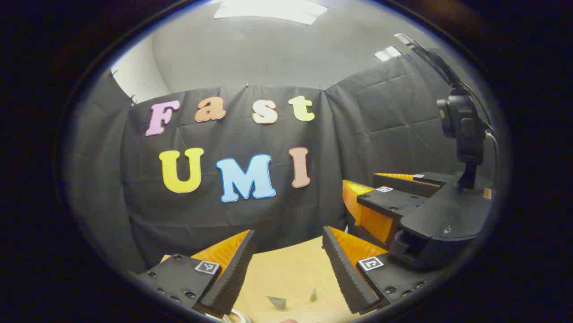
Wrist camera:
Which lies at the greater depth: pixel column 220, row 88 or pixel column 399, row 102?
Pixel column 220, row 88
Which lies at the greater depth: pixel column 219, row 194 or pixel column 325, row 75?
Pixel column 325, row 75
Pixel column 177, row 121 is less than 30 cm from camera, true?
Nope
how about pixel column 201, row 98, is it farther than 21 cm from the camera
Yep
